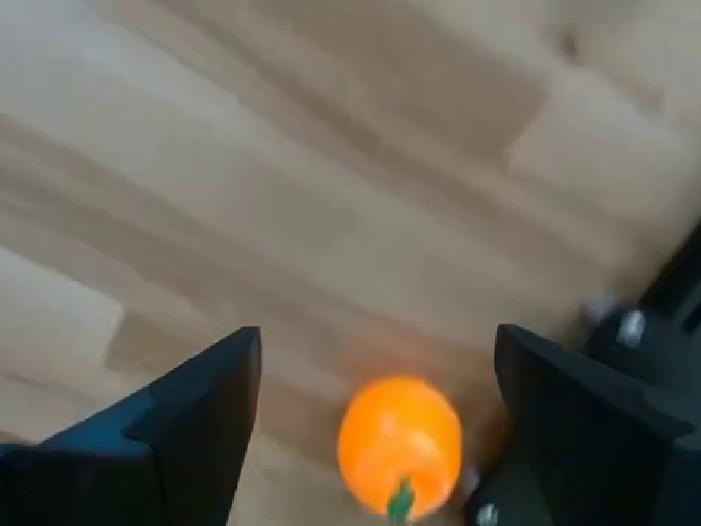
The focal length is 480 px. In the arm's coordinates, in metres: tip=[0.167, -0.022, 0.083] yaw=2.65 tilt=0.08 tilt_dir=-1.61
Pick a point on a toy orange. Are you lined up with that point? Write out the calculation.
Toy orange: pixel (399, 444)
Going straight down, the gripper lands at: (372, 246)
Gap right in the picture ≈ 0.010 m
Gap up in the picture ≈ -0.066 m
Picture right, in the arm's axes = (cos(yaw), sin(yaw)) = (cos(2.65), sin(2.65)) = (-0.882, 0.472)
Picture up, in the arm's axes = (-sin(yaw), cos(yaw)) = (-0.472, -0.882)
Move = gap right * picture right + gap up * picture up = 0.010 * (-0.882, 0.472) + (-0.066) * (-0.472, -0.882) = (0.022, 0.063) m
Goal = tip + move = (0.167, -0.022) + (0.022, 0.063) = (0.189, 0.041) m
Distance to move = sqrt(0.022^2 + 0.063^2) = 0.067 m
Lined up (within 0.02 m)? 0.067 >= 0.02, so no
